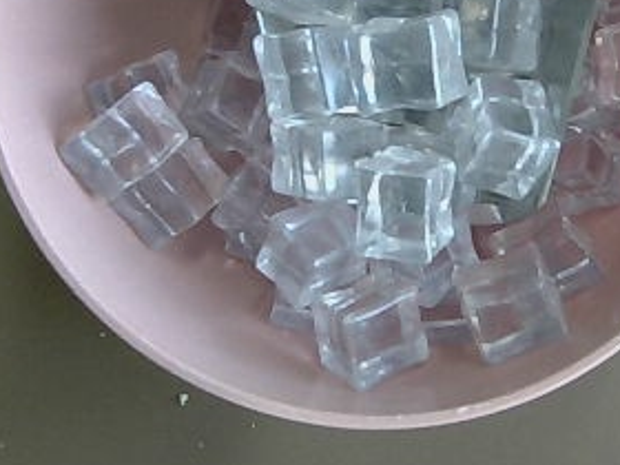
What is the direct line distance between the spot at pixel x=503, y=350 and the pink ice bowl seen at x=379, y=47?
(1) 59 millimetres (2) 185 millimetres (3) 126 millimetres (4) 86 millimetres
4
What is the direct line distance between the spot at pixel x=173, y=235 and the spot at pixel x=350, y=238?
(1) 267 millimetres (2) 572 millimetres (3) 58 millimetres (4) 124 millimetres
3
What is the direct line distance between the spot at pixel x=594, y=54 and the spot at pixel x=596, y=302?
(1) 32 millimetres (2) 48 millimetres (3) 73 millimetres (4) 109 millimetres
3
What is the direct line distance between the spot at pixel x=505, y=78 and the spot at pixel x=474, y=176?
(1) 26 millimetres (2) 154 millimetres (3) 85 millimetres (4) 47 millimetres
1
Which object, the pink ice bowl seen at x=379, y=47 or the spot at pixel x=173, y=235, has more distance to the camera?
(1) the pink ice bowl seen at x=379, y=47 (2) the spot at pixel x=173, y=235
2
